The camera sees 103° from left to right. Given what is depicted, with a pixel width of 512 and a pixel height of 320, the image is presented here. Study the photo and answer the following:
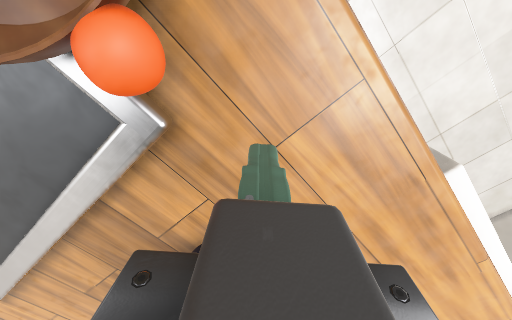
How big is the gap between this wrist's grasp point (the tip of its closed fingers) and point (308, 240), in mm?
130

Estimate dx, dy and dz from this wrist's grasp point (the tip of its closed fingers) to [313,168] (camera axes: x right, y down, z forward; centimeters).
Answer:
(8.1, 1.8, 13.9)

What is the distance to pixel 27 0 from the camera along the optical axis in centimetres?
19.2

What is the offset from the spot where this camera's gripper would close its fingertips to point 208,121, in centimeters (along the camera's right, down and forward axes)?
(-6.9, -4.6, 10.9)

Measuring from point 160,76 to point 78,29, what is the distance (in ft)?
0.198

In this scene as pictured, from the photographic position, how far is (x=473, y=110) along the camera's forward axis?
112.7 centimetres

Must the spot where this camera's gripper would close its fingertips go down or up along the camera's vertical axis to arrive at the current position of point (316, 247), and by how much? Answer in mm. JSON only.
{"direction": "down", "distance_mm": 22}

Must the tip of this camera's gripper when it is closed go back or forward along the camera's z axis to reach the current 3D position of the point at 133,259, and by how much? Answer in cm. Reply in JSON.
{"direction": "back", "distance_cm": 11.1}

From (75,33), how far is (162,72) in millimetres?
62

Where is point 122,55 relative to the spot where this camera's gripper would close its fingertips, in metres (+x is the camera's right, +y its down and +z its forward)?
(-0.107, -0.074, -0.012)

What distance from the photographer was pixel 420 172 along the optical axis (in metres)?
0.307

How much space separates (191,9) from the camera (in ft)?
0.724

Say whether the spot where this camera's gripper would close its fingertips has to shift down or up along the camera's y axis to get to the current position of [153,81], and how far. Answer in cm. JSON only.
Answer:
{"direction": "up", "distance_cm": 6.5}

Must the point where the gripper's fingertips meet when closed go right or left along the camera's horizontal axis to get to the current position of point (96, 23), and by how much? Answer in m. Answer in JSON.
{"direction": "left", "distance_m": 0.120}

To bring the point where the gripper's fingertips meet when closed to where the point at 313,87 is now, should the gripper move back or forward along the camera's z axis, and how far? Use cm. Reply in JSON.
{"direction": "forward", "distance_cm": 8.6}

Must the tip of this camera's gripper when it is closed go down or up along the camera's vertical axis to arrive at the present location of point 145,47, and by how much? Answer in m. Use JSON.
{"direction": "up", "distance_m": 0.085}

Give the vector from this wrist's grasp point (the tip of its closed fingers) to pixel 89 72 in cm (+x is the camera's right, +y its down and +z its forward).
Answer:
(-13.6, -6.3, -0.7)

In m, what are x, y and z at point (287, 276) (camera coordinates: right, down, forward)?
(0.005, 0.019, 0.033)

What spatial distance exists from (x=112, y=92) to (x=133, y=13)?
66mm

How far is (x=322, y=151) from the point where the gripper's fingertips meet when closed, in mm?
155
